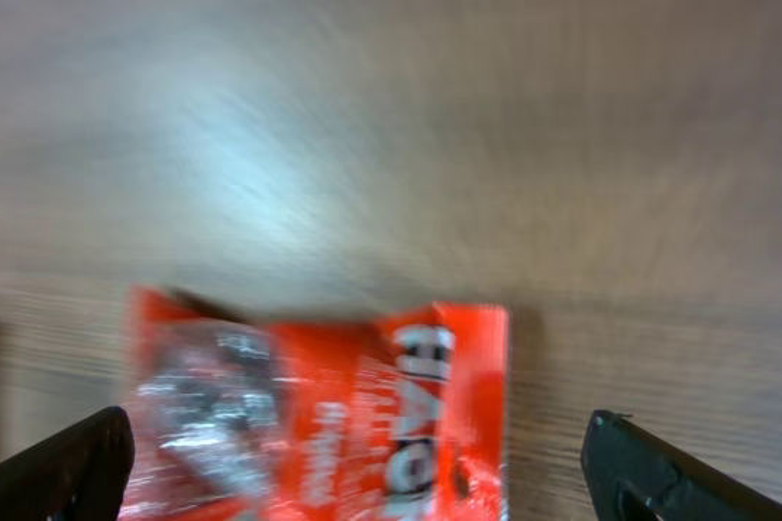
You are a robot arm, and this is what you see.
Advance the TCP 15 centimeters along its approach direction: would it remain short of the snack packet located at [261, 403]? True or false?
False
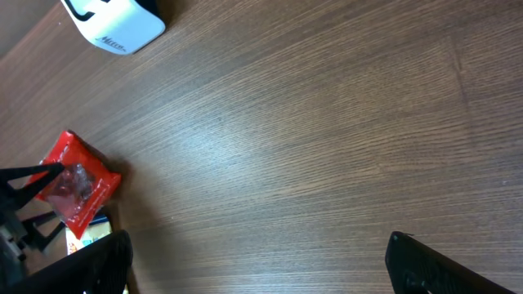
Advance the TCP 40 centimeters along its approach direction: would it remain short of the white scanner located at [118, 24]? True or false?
False
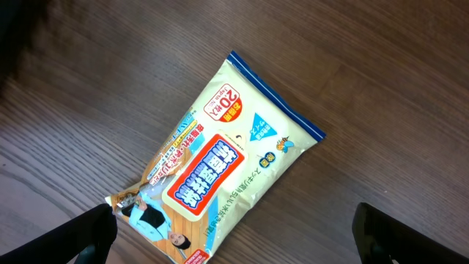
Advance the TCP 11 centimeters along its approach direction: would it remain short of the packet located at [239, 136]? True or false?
True
